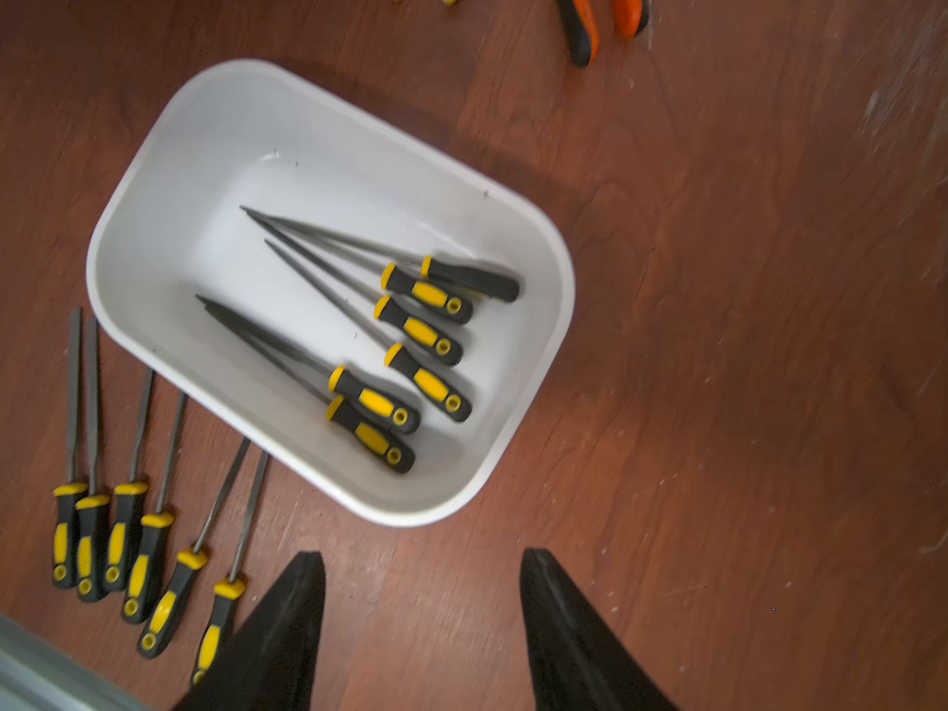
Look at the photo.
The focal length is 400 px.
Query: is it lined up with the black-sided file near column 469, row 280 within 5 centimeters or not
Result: yes
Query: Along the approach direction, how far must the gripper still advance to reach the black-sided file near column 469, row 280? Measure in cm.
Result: 17.1 centimeters
